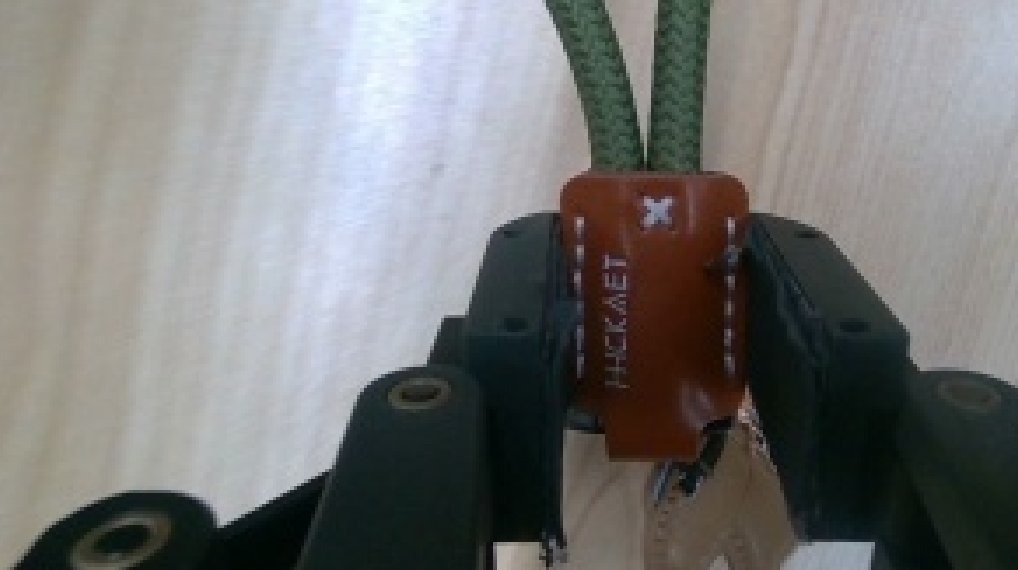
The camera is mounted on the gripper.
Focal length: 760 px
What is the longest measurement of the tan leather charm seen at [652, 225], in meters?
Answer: 0.039 m.
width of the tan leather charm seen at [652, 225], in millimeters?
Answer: 21 mm.
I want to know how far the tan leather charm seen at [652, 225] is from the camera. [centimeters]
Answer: 9.9 cm.
